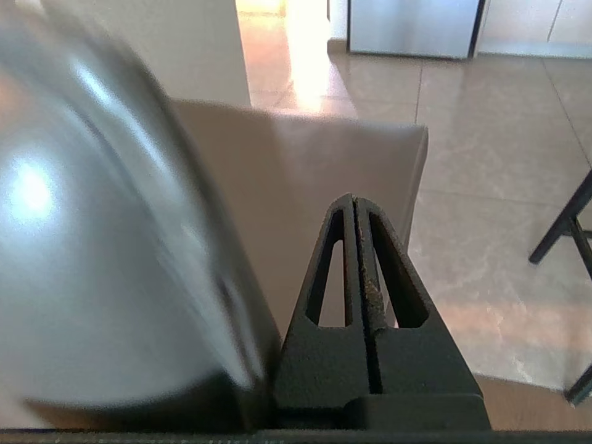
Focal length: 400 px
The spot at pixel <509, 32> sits 2.0 metres from the camera.
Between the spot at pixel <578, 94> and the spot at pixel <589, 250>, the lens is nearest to the spot at pixel <589, 250>.
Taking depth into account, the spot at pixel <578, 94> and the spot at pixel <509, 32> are 0.5 metres apart.
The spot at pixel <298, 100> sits 1.8 metres from the camera.
